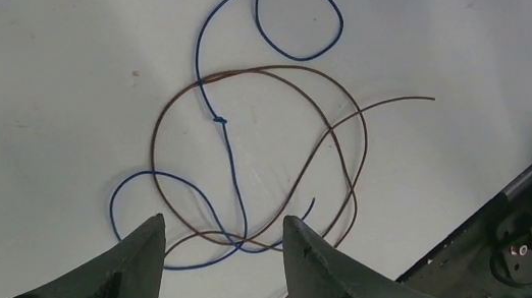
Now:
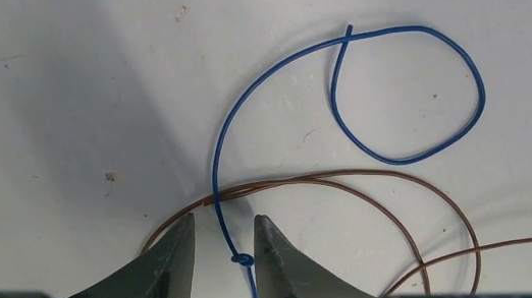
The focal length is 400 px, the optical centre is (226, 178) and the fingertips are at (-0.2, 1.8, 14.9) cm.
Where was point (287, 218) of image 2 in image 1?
[243, 97]
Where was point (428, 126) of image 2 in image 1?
[315, 37]
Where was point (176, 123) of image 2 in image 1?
[171, 37]
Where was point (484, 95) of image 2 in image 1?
[342, 18]
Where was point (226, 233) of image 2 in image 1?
[208, 103]
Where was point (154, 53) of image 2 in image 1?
out of view
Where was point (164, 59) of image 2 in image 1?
[161, 0]
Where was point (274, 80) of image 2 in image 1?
[224, 10]
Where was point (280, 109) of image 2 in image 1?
[229, 28]
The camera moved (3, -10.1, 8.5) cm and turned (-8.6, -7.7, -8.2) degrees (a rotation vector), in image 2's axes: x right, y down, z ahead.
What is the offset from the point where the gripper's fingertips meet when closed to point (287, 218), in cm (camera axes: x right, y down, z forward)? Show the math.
Same point in image 1: (243, 97)
Lens distortion: small
With the camera's turn undone = (243, 97) rotated by (8.6, 7.7, 8.2) degrees = (316, 38)
Parallax in y = 38 − 218 = -180 px
Pixels from centre = 38 − 178 = -140 px
Depth = (focal length × move down − pixels from centre × move ahead) / parallax = (400 × (-10.1) − (-140) × 8.5) / (-180) = (-4040 − (-1190)) / (-180) = -2850 / (-180) = 15.8 cm
Right of the camera = (x − centre x) × depth / focal length = (287 − 226) × 15.8 / 400 = 2.4 cm
Down from the camera = (y − centre y) × depth / focal length = (218 − 178) × 15.8 / 400 = 1.6 cm
Offset = (right, down, depth) − fingertips = (2.4, 1.6, 15.8) − (-0.2, 1.8, 14.9) = (2.6, -0.2, 0.9) cm
Between the fingers? maybe
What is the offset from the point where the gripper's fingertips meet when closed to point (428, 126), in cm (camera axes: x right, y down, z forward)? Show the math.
Same point in image 1: (315, 37)
Lens distortion: small
With the camera's turn undone = (315, 37) rotated by (8.6, 7.7, 8.2) degrees = (408, -23)
Parallax in y = -23 − 126 = -149 px
Pixels from centre = -23 − 178 = -201 px
Depth = (focal length × move down − pixels from centre × move ahead) / parallax = (400 × (-10.1) − (-201) × 8.5) / (-149) = (-4040 − (-1708.5)) / (-149) = -2331.5 / (-149) = 15.6 cm
Right of the camera = (x − centre x) × depth / focal length = (428 − 226) × 15.6 / 400 = 7.9 cm
Down from the camera = (y − centre y) × depth / focal length = (126 − 178) × 15.6 / 400 = -2.0 cm
Offset = (right, down, depth) − fingertips = (7.9, -2.0, 15.6) − (-0.2, 1.8, 14.9) = (8.1, -3.8, 0.7) cm
Between the fingers? no
